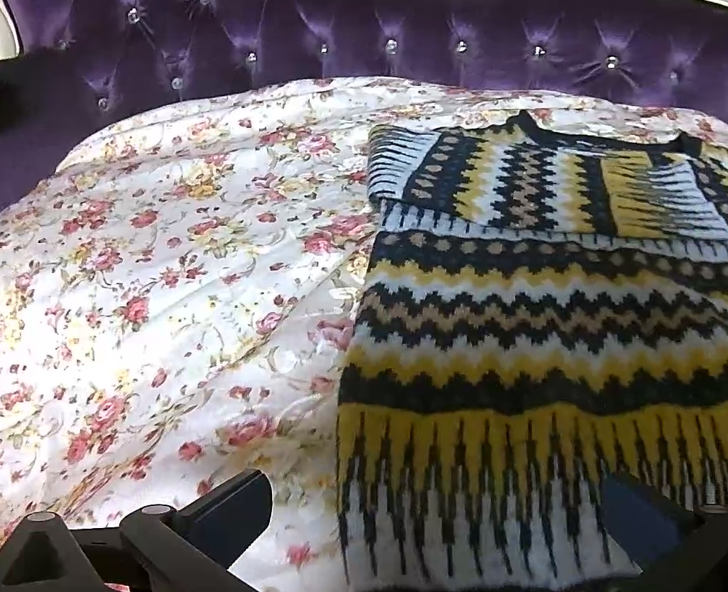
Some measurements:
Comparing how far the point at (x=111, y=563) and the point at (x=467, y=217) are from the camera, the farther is the point at (x=467, y=217).
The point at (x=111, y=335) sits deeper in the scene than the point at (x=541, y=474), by 13cm.
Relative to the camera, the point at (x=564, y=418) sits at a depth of 22cm.
